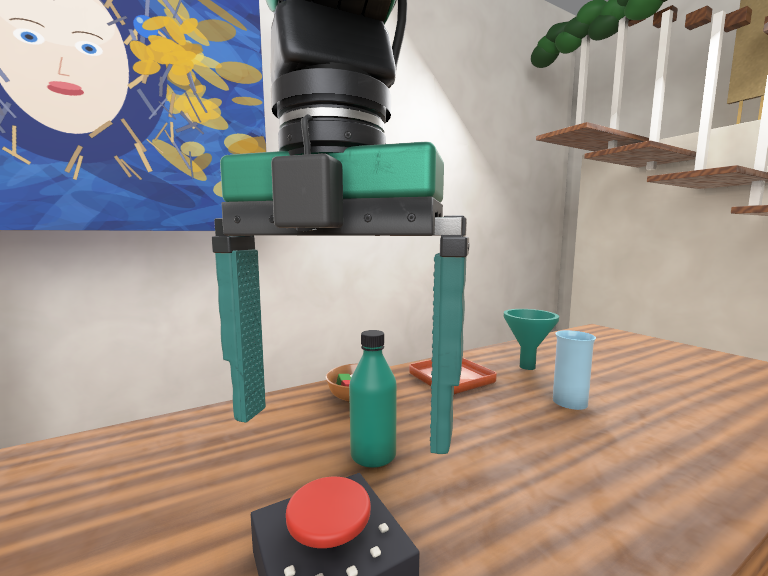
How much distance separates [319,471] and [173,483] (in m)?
0.184

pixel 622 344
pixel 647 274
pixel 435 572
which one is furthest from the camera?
pixel 647 274

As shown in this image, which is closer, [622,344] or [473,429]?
[473,429]

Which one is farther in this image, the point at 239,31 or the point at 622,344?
the point at 239,31

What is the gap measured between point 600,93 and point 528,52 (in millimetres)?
768

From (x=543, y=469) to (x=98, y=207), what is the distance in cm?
176.4

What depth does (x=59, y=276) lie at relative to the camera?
1.752 meters

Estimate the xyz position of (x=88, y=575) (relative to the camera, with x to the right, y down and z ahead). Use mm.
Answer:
(-276, 269, 334)

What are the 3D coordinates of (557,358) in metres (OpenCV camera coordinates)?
(0.322, 0.131, 0.663)

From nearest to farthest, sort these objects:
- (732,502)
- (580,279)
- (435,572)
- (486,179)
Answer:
1. (435,572)
2. (732,502)
3. (580,279)
4. (486,179)

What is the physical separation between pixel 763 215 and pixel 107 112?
118.68 inches

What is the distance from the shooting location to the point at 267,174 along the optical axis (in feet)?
0.672

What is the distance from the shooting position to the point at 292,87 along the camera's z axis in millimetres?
183

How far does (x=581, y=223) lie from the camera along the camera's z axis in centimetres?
280.9

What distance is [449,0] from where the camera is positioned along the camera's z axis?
2635 mm

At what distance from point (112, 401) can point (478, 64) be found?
3.384 meters

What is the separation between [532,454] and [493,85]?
3.165 meters

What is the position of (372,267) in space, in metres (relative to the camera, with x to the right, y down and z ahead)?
(-0.084, -0.149, 2.605)

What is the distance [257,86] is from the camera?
1.670 m

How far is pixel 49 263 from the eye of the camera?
1.727m

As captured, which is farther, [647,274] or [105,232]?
[647,274]

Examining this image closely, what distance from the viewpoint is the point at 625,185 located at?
99.01 inches

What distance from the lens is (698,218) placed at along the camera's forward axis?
217.6cm
